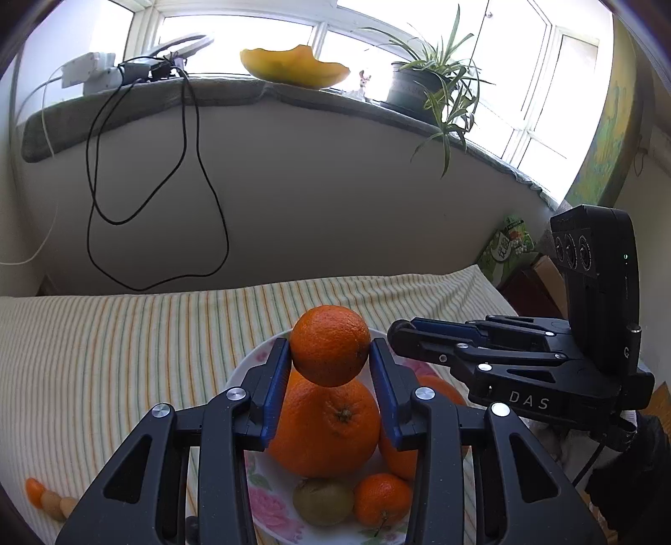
If I want a cropped picture showing the large orange at (x=329, y=341) without the potted plant at (x=436, y=89), should I cut from the right or left side?
right

If the potted plant at (x=436, y=89) were slid straight toward the large orange at (x=329, y=341), would it move left or right across the image?
left

Suppose a depth sensor's output is colored so far things are bright and near things are dark. Which of the large orange at (x=329, y=341) or the potted plant at (x=436, y=89) shows up darker?
the large orange

